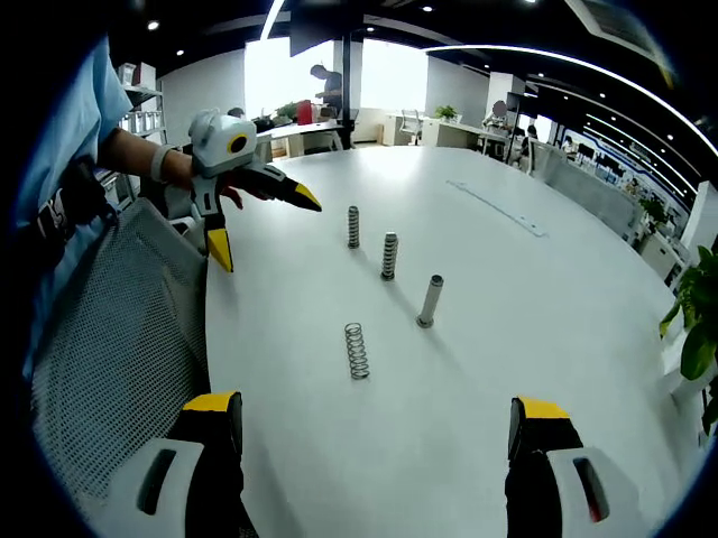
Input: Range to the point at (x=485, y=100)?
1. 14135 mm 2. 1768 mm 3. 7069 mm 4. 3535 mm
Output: 4. 3535 mm
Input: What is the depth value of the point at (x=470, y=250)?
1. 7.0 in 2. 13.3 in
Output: 2. 13.3 in
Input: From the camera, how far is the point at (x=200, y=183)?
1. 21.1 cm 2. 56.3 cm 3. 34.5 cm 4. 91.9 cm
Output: 1. 21.1 cm
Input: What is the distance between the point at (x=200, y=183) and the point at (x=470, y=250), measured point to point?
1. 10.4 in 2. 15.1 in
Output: 2. 15.1 in
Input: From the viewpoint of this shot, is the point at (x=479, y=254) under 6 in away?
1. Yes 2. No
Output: 2. No
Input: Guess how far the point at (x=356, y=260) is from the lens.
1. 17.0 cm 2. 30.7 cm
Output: 2. 30.7 cm
